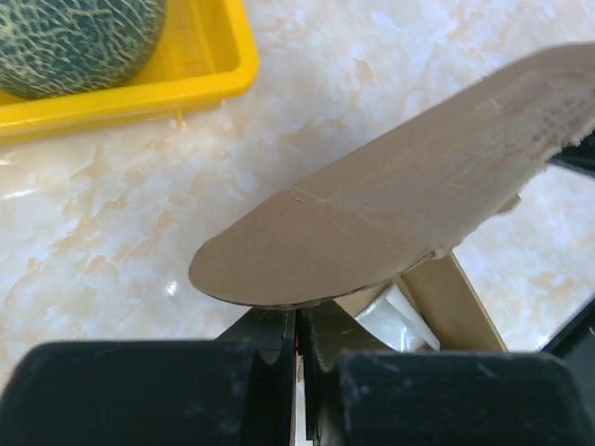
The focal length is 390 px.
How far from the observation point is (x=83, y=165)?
249 mm

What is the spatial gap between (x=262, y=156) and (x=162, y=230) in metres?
0.088

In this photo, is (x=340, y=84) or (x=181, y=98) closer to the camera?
(x=181, y=98)

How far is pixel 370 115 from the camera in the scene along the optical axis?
12.15 inches

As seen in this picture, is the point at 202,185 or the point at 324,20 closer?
the point at 202,185

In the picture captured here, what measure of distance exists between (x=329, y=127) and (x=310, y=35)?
3.02 inches

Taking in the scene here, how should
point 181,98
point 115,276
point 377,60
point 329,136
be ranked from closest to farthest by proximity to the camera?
1. point 181,98
2. point 115,276
3. point 329,136
4. point 377,60

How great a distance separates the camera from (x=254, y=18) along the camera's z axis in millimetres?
293

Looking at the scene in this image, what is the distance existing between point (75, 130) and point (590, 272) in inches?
17.15

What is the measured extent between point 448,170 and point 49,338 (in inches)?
9.57

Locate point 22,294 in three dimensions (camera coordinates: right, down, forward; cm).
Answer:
(-16.7, 4.3, 23.1)

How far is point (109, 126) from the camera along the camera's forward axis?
25.2cm

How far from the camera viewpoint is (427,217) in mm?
105

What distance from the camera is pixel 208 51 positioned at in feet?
0.900

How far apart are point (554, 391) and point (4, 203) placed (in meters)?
0.287

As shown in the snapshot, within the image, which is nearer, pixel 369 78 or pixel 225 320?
pixel 225 320

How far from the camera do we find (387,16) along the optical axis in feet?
1.067

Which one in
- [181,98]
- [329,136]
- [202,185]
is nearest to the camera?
[181,98]

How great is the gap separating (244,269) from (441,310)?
8.22 inches

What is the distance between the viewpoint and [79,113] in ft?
0.639

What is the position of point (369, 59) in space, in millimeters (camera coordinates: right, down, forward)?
(59, -134, 315)

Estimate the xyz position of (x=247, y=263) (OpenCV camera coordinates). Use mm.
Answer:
(-13, 11, 101)

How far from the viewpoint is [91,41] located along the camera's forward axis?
0.174 meters
